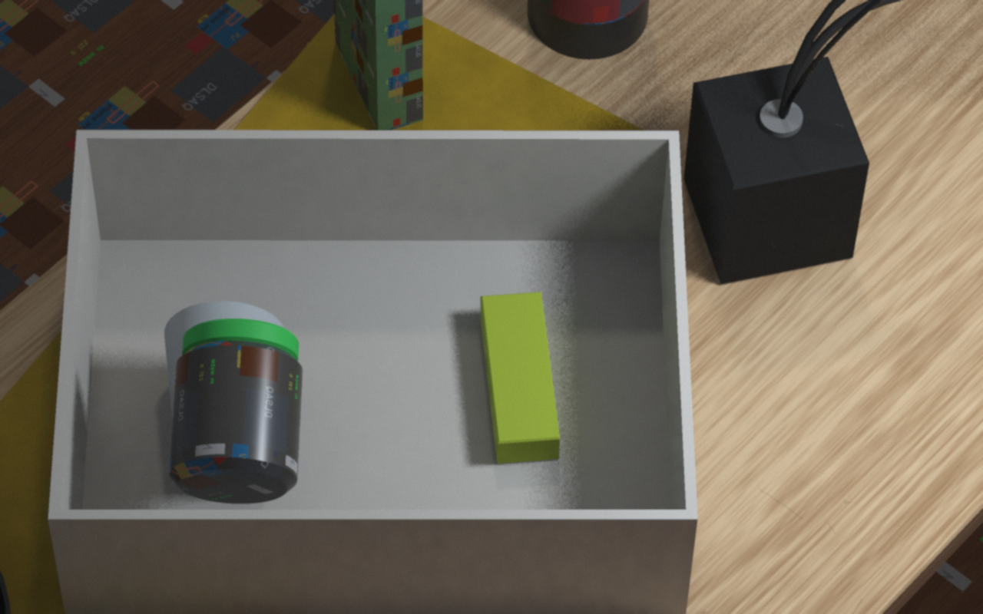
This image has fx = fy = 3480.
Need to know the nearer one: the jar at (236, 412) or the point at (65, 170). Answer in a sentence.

Between the jar at (236, 412) and the point at (65, 170), the lens is nearest to the jar at (236, 412).

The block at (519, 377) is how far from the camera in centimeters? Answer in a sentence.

Measured from the camera, the block at (519, 377) is 231 cm away.

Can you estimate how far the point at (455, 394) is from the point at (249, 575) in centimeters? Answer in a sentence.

The point at (249, 575) and the point at (455, 394) sit about 22 cm from each other.

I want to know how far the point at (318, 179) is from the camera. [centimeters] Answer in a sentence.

From where the picture was taken, the point at (318, 179) is about 235 cm away.

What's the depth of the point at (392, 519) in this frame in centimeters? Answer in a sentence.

From the lens, the point at (392, 519) is about 214 cm away.

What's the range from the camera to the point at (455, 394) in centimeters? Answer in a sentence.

The distance from the camera to the point at (455, 394) is 233 cm.

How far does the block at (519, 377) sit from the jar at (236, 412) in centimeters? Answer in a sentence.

Between the jar at (236, 412) and the block at (519, 377), the distance is 24 cm.

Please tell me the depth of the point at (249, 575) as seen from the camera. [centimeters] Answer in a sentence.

The point at (249, 575) appears at a camera distance of 220 cm.

